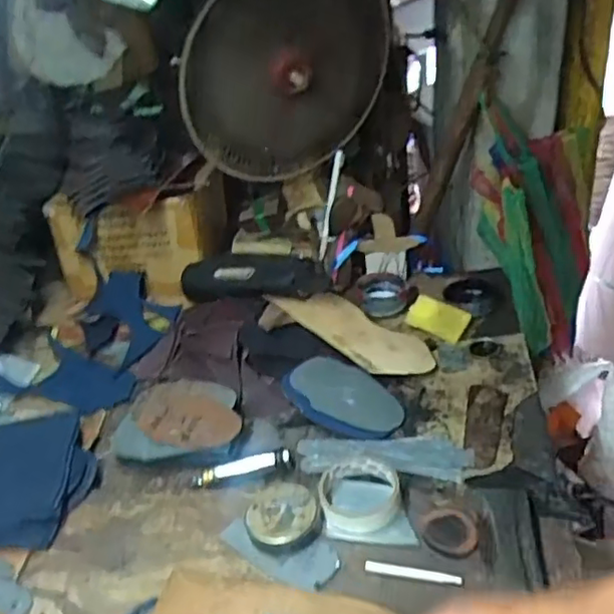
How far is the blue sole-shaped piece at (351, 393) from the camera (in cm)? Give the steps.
Edges: (288, 373), (400, 426)
Physical span ≈ 15.9 cm
Apparent span = √((400 - 288)² + (426 - 373)²) = 124 px
Focal length ≈ 650 px
Distance = focal length × physical span / apparent span = 650 × 15.9 / 124 = 83.3 cm
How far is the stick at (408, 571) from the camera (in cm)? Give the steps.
Edges: (364, 566), (463, 581)
Physical span ≈ 9.4 cm
Apparent span = √((463 - 364)² + (581 - 566)²) = 100 px
Distance = focal length × physical span / apparent span = 650 × 9.4 / 100 = 61.1 cm
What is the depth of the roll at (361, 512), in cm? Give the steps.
Edges: (318, 496), (401, 496)
Physical span ≈ 8.8 cm
Apparent span = 401 - 318 = 83 px
Distance = focal length × physical span / apparent span = 650 × 8.8 / 83 = 68.9 cm
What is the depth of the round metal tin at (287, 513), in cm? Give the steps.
Edges: (243, 517), (322, 517)
Physical span ≈ 8.2 cm
Apparent span = 322 - 243 = 79 px
Distance = focal length × physical span / apparent span = 650 × 8.2 / 79 = 67.5 cm
